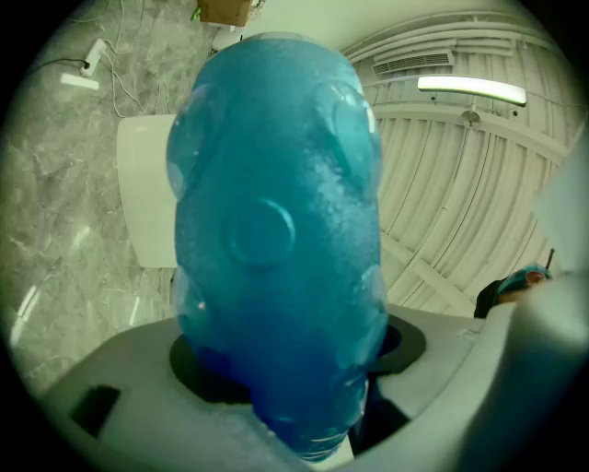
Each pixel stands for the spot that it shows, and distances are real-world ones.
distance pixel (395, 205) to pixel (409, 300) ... 136.5 cm
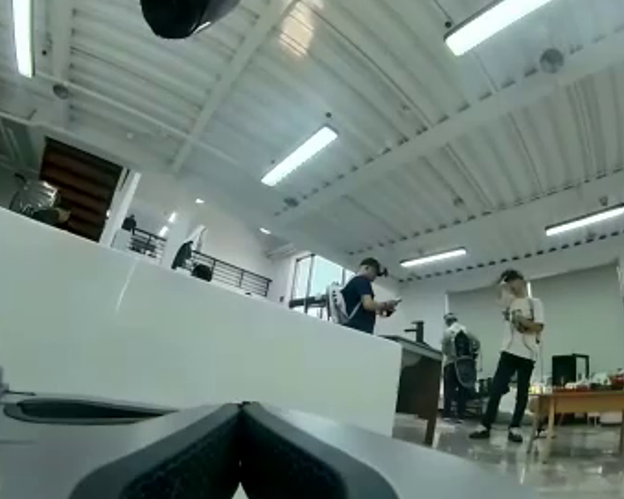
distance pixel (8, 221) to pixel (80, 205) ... 398.5 cm
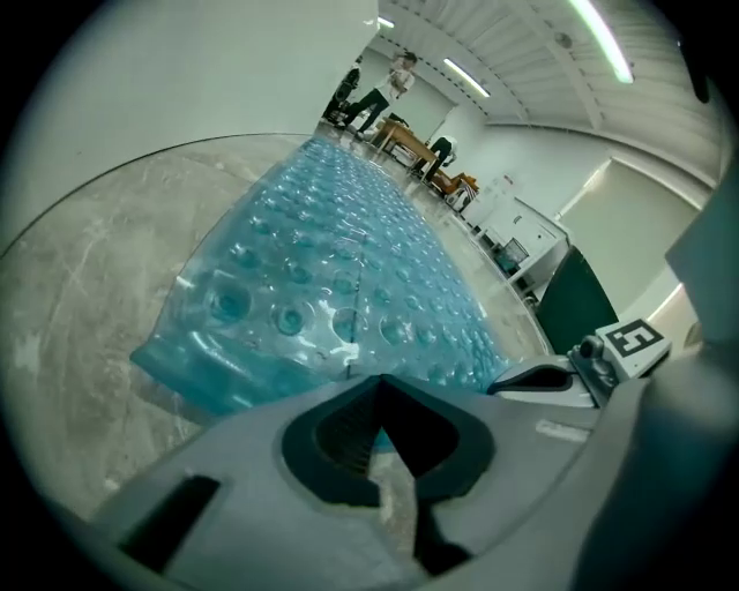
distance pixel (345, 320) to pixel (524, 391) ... 18.1 cm
